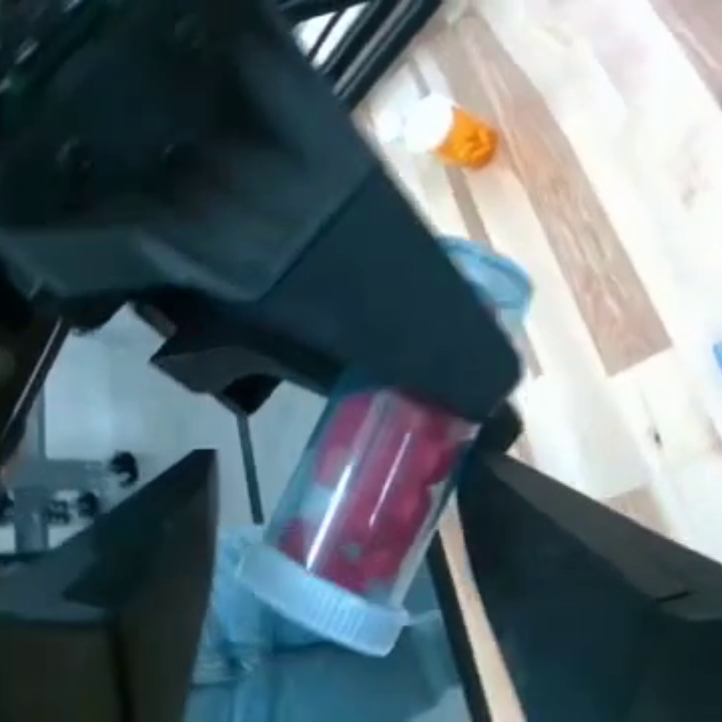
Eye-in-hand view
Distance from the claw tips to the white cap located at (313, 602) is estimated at 1 in.
